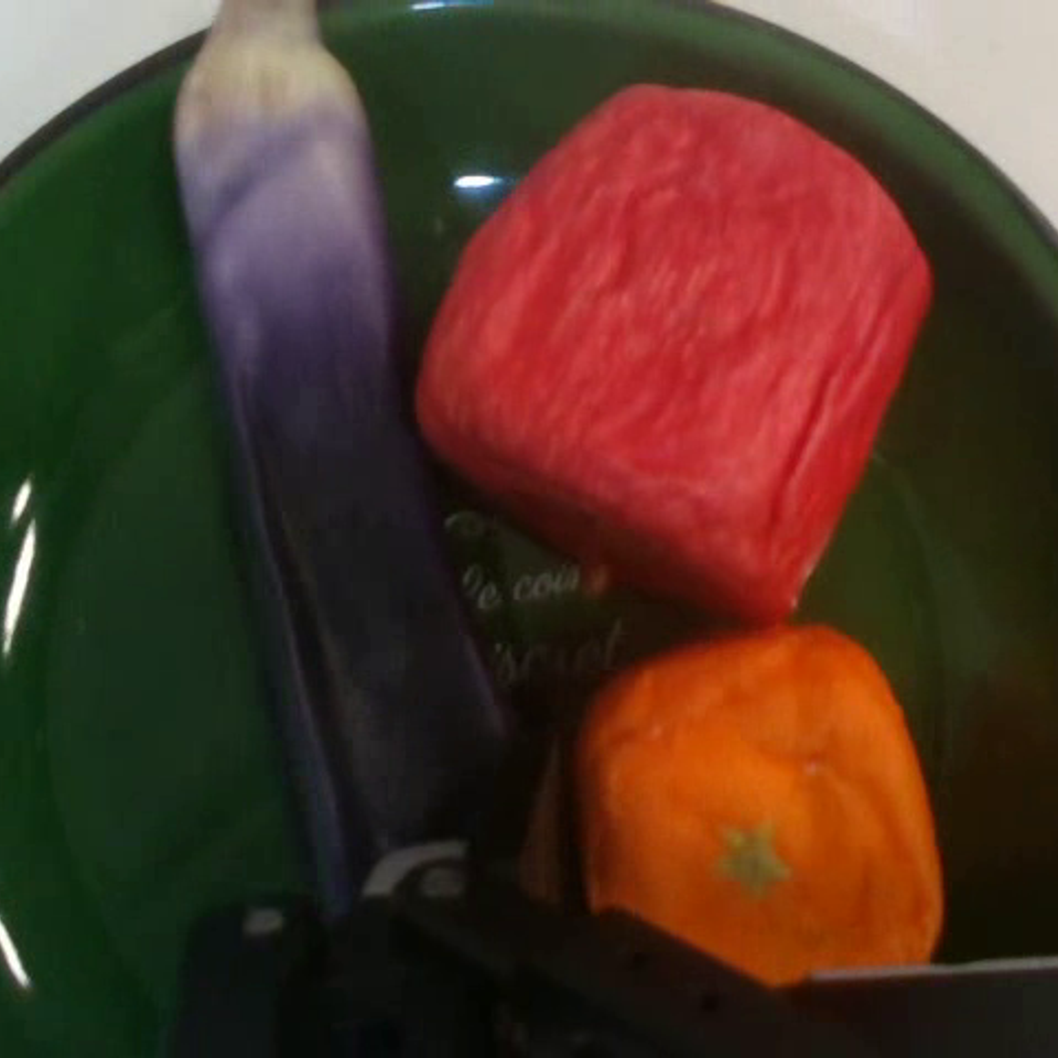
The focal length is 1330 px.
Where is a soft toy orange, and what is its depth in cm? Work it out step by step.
Location: (759, 816)
Opposite edges: (583, 837), (922, 783)
Size in pixels = √((922 - 583)² + (837 - 783)²) = 343 px
True size ≈ 5.0 cm
Distance = focal length × true size / size in pixels = 1330 × 5.0 / 343 = 19.4 cm
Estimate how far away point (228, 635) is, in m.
0.24
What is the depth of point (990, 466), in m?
0.23
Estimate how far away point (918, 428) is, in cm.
23.0
